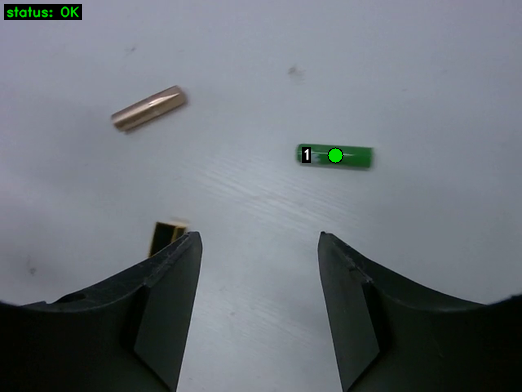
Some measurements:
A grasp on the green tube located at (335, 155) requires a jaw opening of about 0.8 inches.
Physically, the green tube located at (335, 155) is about 2.7 inches in length.
